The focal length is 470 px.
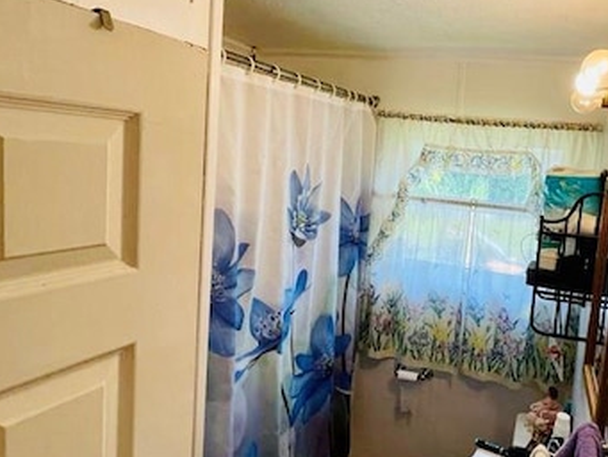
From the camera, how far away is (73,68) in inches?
28.2

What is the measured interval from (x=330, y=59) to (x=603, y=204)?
1.57 metres

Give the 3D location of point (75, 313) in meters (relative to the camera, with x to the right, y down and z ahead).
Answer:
(-0.32, 0.12, 0.78)

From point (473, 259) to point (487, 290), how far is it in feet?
0.50

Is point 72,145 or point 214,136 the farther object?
point 214,136

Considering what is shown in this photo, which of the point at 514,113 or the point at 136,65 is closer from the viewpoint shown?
the point at 136,65

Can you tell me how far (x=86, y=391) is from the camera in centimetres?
83

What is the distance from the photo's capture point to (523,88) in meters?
1.89

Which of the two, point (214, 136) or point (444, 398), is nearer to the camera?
point (214, 136)

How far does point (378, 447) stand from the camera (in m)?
2.43

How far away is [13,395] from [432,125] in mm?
1789

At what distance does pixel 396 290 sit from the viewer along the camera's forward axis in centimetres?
224

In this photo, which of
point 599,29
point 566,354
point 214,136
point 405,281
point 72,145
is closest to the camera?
point 72,145

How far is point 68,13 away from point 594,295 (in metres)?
1.26

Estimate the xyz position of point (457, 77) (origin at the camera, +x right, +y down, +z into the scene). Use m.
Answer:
(0.71, -0.70, 2.01)

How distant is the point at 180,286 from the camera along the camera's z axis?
3.17 feet

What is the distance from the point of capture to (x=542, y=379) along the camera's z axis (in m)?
1.94

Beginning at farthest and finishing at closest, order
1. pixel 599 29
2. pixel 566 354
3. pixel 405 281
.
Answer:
pixel 405 281, pixel 566 354, pixel 599 29

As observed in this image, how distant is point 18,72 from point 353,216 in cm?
159

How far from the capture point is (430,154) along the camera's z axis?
2072 millimetres

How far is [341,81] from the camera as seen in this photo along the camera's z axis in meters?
2.30

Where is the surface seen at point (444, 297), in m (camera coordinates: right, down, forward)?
(0.68, 0.32, 2.12)

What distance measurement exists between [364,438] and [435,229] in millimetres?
1168
